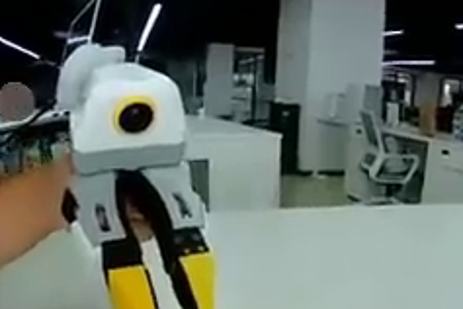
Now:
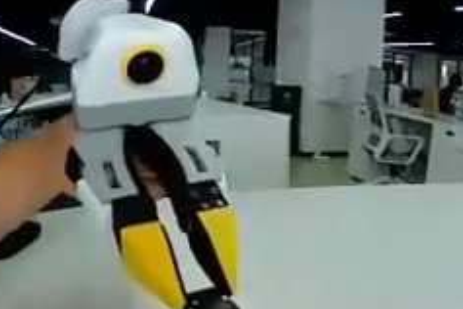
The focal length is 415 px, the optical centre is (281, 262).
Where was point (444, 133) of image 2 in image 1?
[440, 152]
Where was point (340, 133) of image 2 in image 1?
[337, 152]
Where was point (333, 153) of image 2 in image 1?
[330, 172]
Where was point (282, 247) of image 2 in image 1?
[221, 274]
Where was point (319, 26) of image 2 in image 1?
[318, 44]
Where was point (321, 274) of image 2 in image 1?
[252, 304]
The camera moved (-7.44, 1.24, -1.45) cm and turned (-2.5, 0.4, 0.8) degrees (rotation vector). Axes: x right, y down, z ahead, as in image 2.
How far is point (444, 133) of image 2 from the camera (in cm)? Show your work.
Same point in image 1: (440, 152)
Lens distortion: too large to triangulate
Depth ~ 272.6 cm
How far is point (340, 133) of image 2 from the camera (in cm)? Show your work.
Same point in image 1: (337, 152)
Lens distortion: too large to triangulate
Depth ~ 464.7 cm
